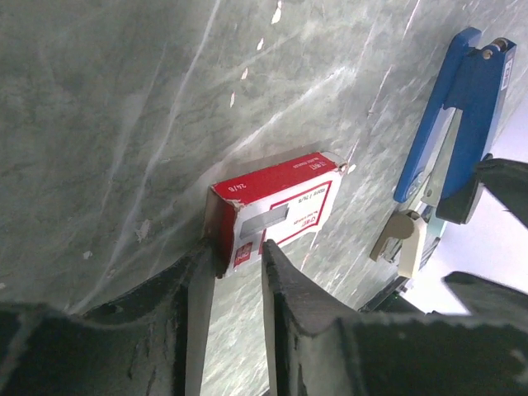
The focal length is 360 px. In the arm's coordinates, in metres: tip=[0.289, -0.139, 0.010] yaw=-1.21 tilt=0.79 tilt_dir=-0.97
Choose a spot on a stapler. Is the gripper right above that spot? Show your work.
Stapler: pixel (467, 98)
Going straight down, the gripper lands at: (237, 241)
Error right in the picture: about 0.204 m
Error up in the picture: about 0.003 m
Picture right, in the arm's axes = (cos(yaw), sin(yaw)) = (cos(-1.21), sin(-1.21)) = (0.353, -0.936)
Picture up, in the arm's axes = (-sin(yaw), cos(yaw)) = (0.936, 0.353)
Move = error right * picture right + error up * picture up = 0.204 * (0.353, -0.936) + 0.003 * (0.936, 0.353) = (0.075, -0.190) m
Target = tip + move = (0.289, -0.139) + (0.075, -0.190) = (0.364, -0.329) m
Length of the move = sqrt(0.075^2 + (-0.190)^2) = 0.204 m
Lined up (within 0.02 m)? 0.204 >= 0.02, so no
